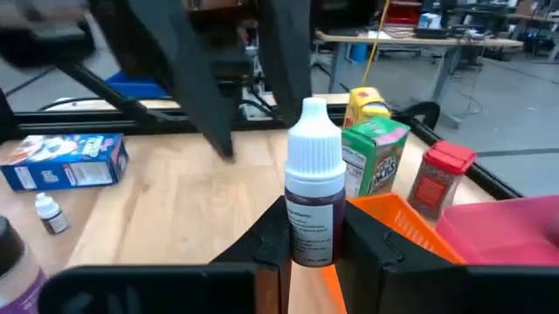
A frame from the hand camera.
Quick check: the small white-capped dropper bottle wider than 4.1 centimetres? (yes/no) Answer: no
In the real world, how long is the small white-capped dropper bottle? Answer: around 4.9 centimetres
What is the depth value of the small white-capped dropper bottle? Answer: around 7.7 centimetres
